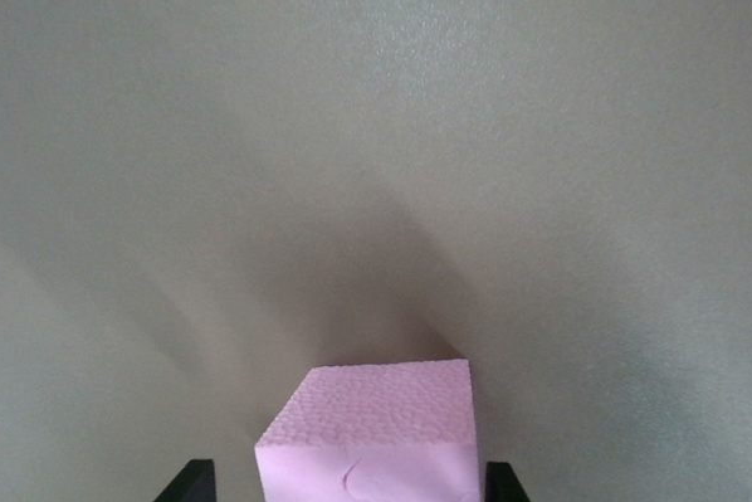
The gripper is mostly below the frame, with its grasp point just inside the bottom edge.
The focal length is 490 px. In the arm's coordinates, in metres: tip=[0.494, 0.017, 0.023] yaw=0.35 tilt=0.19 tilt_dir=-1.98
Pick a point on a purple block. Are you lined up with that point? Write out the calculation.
Purple block: at (366, 458)
Where the gripper would land: (349, 491)
Offset right in the picture ≈ 0.012 m
Offset up in the picture ≈ 0.032 m
Picture right, in the arm's axes = (cos(yaw), sin(yaw)) = (cos(0.35), sin(0.35)) = (0.939, 0.343)
Picture up, in the arm's axes = (-sin(yaw), cos(yaw)) = (-0.343, 0.939)
Move = offset right × picture right + offset up × picture up = 0.012 × (0.939, 0.343) + 0.032 × (-0.343, 0.939) = (0.000, 0.034) m
New position = tip + move = (0.494, 0.017) + (0.000, 0.034) = (0.494, 0.051) m
Distance to move = √(0.000² + 0.034²) = 0.034 m
Lined up (within 0.02 m)? 0.034 ≥ 0.02, so no
